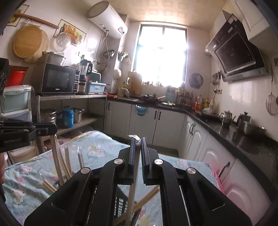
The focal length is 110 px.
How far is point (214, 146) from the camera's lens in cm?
51.9

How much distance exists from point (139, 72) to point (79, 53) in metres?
1.290

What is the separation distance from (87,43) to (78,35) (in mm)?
252

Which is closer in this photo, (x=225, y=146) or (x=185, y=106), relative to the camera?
(x=225, y=146)

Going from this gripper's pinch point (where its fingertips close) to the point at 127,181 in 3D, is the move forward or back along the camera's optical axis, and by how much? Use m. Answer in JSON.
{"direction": "back", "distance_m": 0.064}

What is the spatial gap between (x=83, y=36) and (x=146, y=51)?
4.621 feet

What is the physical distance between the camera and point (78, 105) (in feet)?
5.057

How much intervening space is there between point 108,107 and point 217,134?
157.5 cm

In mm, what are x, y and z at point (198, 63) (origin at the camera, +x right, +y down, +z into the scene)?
(1233, -1036, 1737)

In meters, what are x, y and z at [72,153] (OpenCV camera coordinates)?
(-0.307, 0.184, 0.405)

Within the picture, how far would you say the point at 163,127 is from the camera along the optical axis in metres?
1.558

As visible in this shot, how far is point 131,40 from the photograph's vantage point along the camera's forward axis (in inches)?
77.73

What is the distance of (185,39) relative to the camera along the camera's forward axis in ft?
5.944

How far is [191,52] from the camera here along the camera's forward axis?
5.740 feet

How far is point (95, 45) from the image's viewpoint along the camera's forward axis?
148.6 centimetres

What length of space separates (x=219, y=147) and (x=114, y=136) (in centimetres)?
158.7

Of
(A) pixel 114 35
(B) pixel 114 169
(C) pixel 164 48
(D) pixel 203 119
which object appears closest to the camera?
(B) pixel 114 169

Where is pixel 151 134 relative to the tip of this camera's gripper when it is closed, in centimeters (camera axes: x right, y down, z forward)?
(19.9, 27.2, 149.2)

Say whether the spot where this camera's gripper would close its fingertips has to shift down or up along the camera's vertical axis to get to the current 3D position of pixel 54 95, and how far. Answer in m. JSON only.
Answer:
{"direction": "up", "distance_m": 0.210}

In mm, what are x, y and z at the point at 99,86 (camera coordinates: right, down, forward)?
(-578, -411, 1491)

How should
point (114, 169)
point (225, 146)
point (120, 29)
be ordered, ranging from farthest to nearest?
point (120, 29) → point (225, 146) → point (114, 169)

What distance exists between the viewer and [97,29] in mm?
1350

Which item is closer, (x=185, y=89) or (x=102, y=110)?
(x=102, y=110)

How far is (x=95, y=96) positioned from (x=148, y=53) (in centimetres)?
154.2

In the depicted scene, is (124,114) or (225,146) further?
(124,114)

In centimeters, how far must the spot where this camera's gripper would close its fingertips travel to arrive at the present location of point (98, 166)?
34.1

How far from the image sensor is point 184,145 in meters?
1.218
